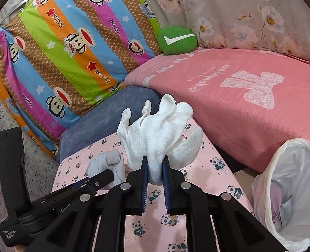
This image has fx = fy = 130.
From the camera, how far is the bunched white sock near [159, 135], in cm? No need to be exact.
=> Around 13cm.
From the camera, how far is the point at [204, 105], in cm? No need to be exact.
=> Around 43cm.
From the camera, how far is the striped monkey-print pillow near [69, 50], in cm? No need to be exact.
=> Around 64cm.
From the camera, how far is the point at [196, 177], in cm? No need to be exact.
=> Around 26cm.
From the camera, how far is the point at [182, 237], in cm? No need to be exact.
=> Around 17cm.
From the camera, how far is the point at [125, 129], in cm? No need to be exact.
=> Around 14cm.
